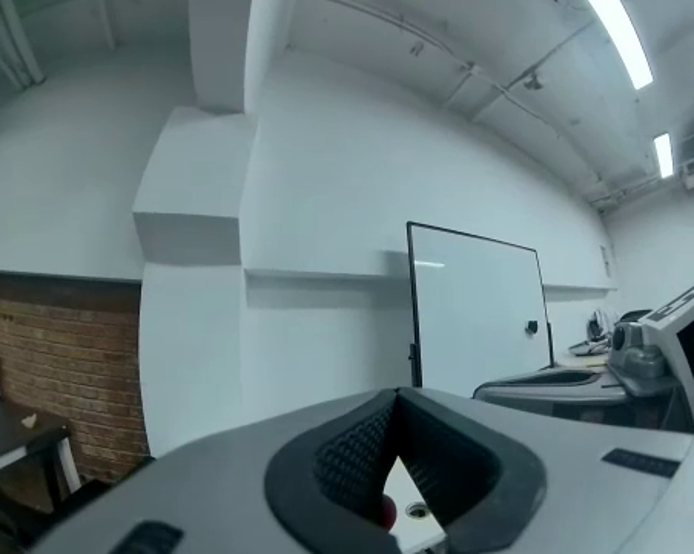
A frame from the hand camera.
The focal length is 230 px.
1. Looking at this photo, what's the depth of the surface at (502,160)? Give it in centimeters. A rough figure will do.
174
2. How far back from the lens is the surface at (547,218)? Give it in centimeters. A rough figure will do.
180
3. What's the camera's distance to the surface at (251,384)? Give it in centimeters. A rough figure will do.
97
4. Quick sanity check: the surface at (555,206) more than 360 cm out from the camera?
No.
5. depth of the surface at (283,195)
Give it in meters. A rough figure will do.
1.05
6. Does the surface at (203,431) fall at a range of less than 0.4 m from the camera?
No.
